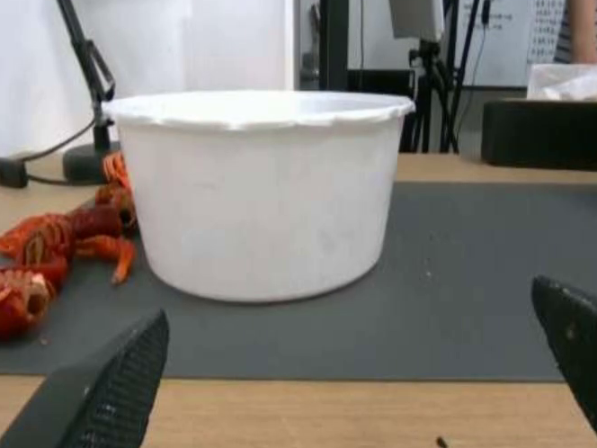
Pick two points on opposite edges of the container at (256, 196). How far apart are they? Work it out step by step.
Physical size ≈ 16.9 cm
Edges: (134, 196), (389, 196)
Size in pixels = 389 − 134 = 255 px
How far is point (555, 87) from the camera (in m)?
0.697
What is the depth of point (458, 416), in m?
0.192
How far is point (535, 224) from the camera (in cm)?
42.5
